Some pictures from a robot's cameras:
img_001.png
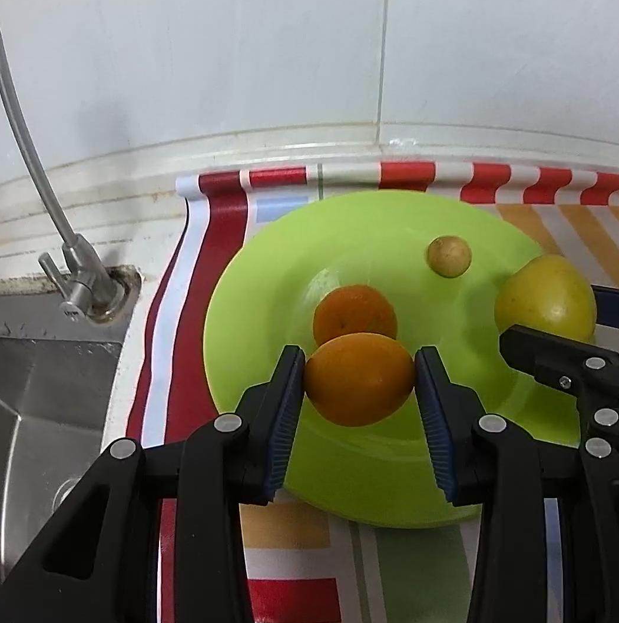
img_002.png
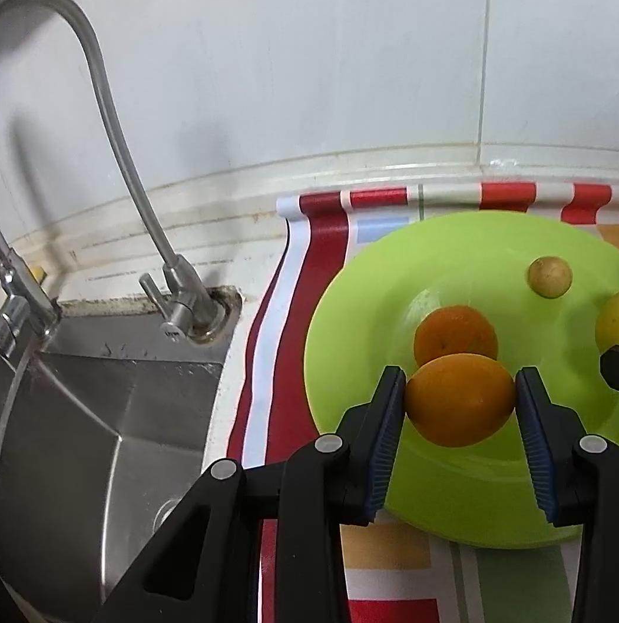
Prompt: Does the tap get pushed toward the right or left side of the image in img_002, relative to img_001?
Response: Right

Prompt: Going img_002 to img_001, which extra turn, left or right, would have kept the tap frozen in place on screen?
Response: Left

